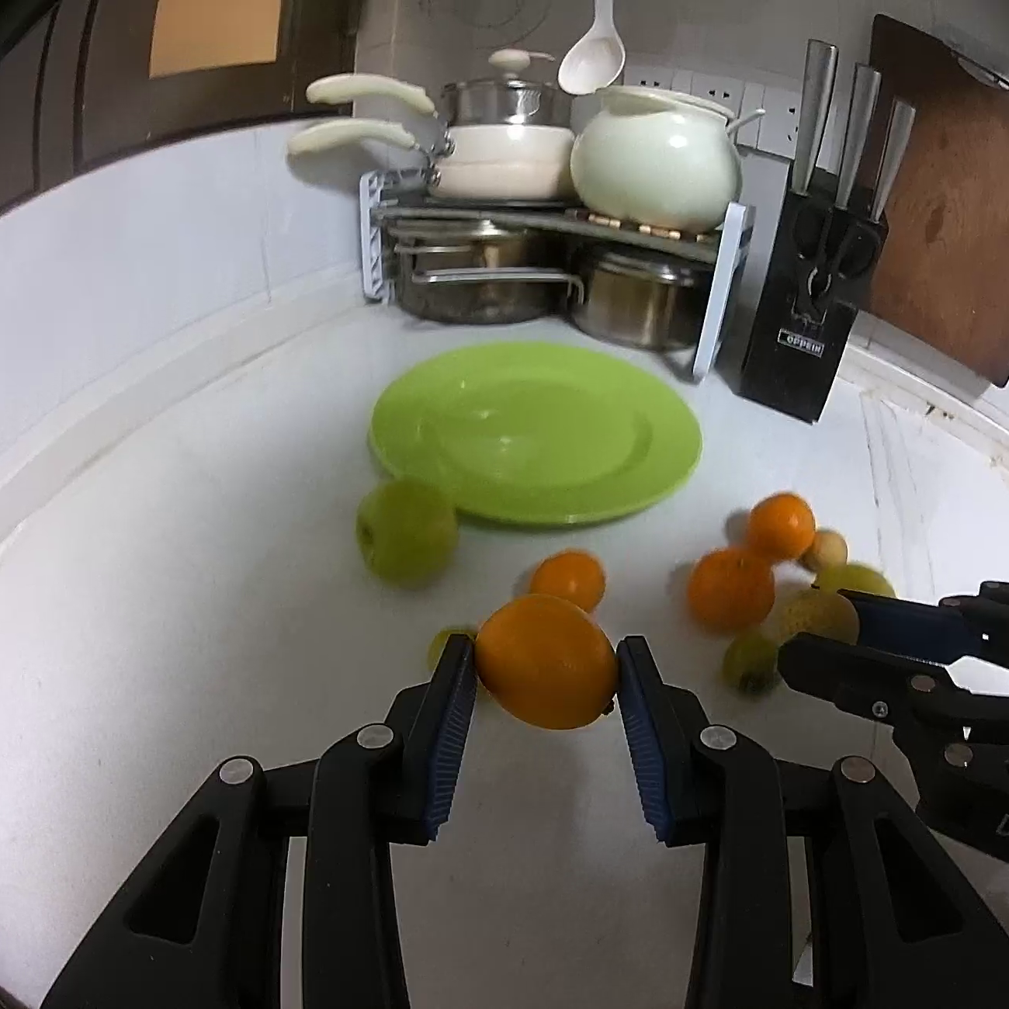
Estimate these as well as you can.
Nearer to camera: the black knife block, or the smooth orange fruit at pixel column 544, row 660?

smooth orange fruit

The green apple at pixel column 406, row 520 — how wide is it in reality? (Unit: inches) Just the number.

2

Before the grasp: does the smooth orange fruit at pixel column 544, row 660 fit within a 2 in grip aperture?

yes

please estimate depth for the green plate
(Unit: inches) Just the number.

12

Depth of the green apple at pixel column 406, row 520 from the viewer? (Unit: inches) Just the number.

8

